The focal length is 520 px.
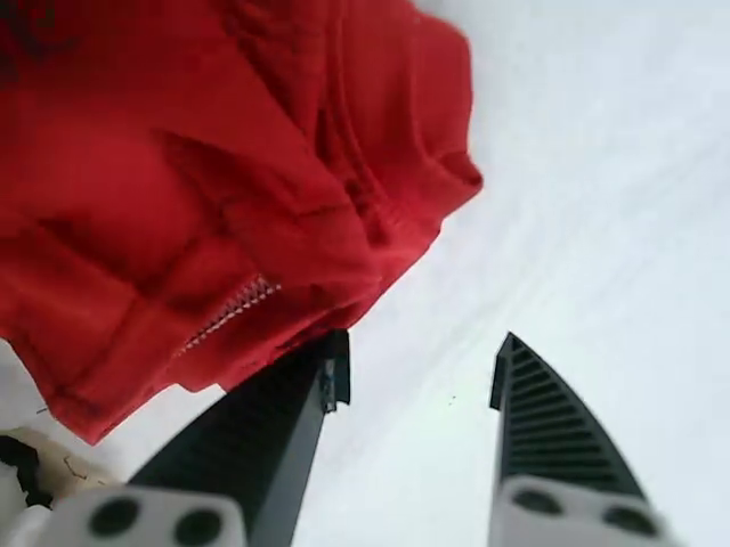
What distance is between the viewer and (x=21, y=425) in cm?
20.6

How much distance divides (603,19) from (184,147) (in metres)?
0.109

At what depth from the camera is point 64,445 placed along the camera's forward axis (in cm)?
20.9

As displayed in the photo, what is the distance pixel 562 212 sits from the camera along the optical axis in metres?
0.148

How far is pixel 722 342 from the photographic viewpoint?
0.165 m

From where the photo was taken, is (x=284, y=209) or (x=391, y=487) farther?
(x=391, y=487)

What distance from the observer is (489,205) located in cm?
14.8

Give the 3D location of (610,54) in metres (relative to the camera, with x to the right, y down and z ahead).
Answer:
(0.062, -0.052, 0.127)

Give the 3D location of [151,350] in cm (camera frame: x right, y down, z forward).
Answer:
(-6.5, 2.6, 16.2)

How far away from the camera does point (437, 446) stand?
0.640 ft

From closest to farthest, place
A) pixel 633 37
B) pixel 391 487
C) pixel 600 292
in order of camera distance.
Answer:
1. pixel 633 37
2. pixel 600 292
3. pixel 391 487

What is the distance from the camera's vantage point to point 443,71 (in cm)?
12.9

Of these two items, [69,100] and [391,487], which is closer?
[69,100]

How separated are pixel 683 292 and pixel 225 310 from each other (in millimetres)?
139

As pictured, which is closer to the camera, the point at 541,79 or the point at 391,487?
the point at 541,79

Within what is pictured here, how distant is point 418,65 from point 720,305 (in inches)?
4.66

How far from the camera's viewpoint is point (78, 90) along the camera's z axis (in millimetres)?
132

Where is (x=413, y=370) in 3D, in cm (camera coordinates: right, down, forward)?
(1.9, 3.6, 17.8)

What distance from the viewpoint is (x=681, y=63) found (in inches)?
5.00

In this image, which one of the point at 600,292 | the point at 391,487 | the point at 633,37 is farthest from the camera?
the point at 391,487

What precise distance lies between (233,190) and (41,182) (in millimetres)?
53

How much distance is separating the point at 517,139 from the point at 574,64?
2.2cm
